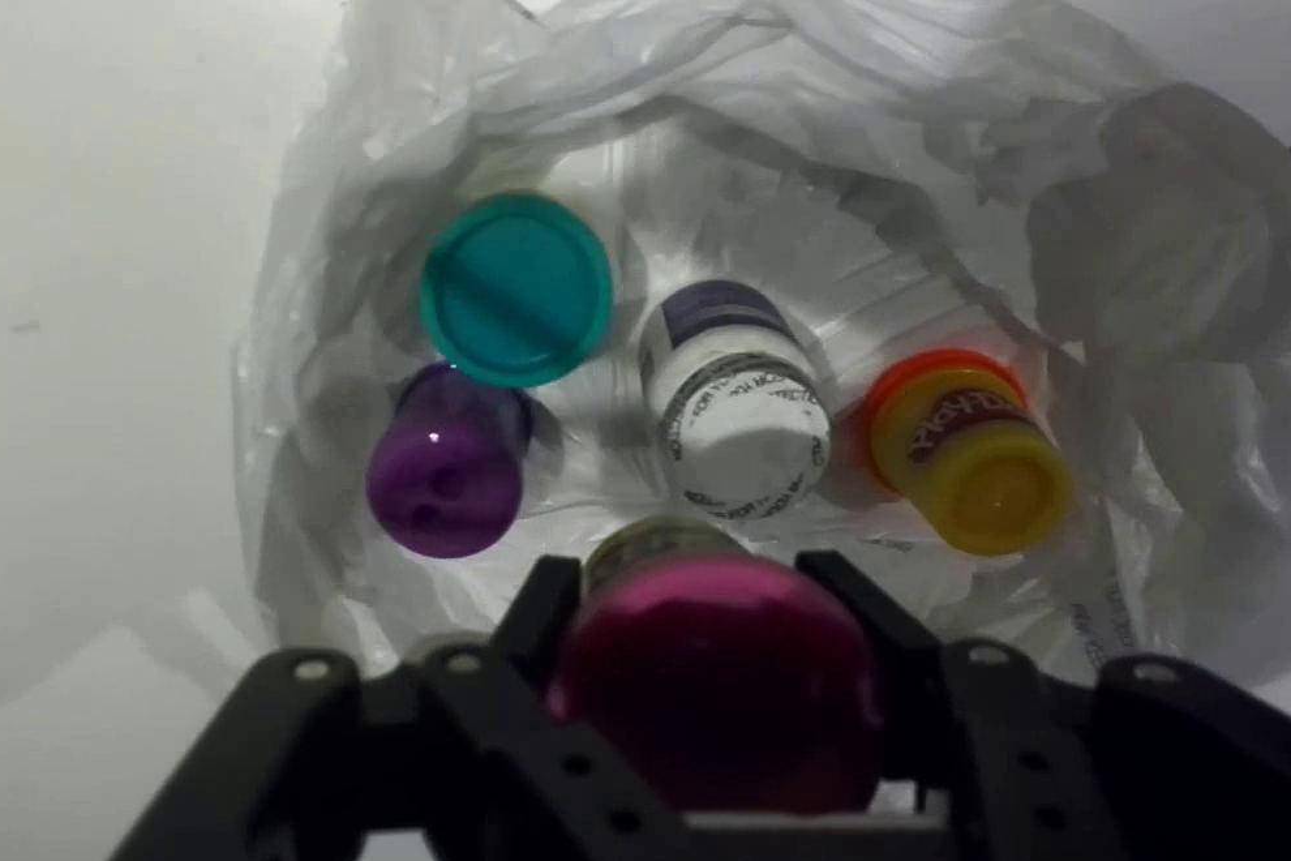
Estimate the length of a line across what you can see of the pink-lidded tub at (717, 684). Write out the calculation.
True span ~ 4.6 cm
Opposite edges: (553, 679), (877, 686)
Apparent span = sqrt((877 - 553)**2 + (686 - 679)**2) = 324 px
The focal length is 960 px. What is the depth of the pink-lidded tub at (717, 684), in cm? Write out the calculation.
Depth = focal length * true span / apparent span = 960 * 4.6 / 324 = 13.6 cm
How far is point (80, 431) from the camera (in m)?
0.341
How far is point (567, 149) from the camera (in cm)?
28.1
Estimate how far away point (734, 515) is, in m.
0.240
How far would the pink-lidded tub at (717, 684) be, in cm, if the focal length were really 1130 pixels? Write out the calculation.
Depth = focal length * true span / apparent span = 1130 * 4.6 / 324 = 16.0 cm
